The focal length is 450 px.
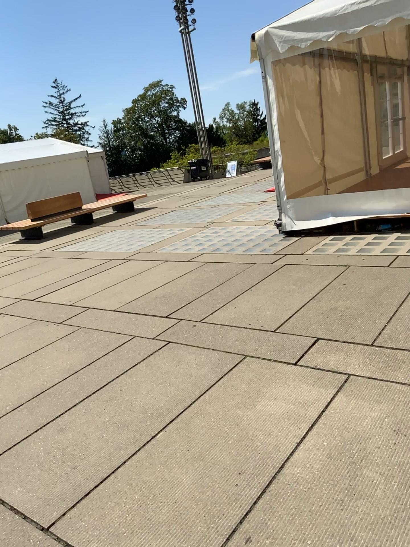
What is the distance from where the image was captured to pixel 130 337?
3.95 m

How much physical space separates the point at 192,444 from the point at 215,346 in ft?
3.85

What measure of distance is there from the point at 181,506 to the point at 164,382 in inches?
45.0

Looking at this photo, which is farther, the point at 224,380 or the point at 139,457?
the point at 224,380

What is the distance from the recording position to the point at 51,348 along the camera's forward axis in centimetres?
397

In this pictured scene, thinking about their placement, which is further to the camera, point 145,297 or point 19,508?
point 145,297

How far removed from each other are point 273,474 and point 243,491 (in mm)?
166

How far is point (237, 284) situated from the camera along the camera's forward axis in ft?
15.9

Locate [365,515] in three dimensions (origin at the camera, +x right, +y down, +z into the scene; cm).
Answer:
(63, 97, 179)

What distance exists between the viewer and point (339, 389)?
2680 millimetres

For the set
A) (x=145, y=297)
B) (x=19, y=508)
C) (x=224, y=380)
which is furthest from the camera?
(x=145, y=297)

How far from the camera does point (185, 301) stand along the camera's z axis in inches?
182

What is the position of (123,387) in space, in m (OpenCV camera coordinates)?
(-0.55, 0.82, 3.11)

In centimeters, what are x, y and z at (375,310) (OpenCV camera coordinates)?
(139, 34, 368)

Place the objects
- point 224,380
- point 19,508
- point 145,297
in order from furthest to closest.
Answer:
point 145,297
point 224,380
point 19,508

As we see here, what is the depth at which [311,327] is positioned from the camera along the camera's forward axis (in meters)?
3.56

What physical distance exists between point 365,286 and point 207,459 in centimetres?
256

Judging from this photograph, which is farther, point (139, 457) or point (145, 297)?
point (145, 297)

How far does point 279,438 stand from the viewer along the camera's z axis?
233 centimetres

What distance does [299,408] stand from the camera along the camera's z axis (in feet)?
8.40

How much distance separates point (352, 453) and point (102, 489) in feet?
3.92

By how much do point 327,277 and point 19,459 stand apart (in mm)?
3217

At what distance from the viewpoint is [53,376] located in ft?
11.3
